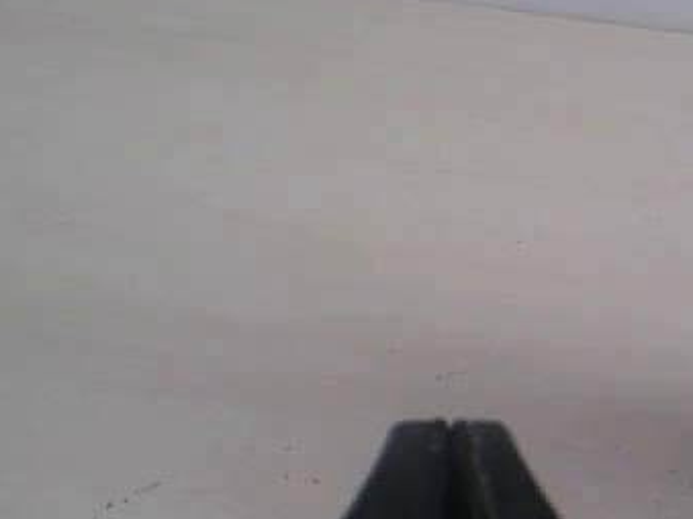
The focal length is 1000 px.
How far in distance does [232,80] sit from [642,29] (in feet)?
0.894

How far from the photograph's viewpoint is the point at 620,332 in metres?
0.403

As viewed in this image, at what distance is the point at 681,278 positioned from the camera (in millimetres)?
431

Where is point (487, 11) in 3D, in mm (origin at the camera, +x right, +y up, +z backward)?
(92, 163, -649)

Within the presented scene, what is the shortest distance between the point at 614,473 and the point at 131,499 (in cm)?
16.1

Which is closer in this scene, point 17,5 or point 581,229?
point 581,229

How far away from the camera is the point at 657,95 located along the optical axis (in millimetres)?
567

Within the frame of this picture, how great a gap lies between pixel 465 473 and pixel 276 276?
32.5 centimetres

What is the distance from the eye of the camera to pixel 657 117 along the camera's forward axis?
0.545m

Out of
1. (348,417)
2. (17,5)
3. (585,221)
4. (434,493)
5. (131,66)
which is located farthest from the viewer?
(17,5)

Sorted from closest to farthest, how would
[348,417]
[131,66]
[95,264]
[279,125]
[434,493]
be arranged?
[434,493] < [348,417] < [95,264] < [279,125] < [131,66]

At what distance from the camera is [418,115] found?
1.758 ft

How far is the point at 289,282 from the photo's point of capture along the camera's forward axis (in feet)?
1.381

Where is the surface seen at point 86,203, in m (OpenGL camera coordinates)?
(-0.114, 0.025, -0.460)

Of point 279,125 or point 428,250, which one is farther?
point 279,125

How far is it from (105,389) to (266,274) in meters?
0.084

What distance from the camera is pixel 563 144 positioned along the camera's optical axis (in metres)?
0.519

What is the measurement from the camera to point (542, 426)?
0.361m

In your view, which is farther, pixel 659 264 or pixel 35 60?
pixel 35 60

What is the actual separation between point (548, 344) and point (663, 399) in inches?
1.93

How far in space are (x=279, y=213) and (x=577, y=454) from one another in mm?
180

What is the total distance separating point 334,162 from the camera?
496 mm

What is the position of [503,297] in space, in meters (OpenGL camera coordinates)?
(0.066, -0.016, -0.417)
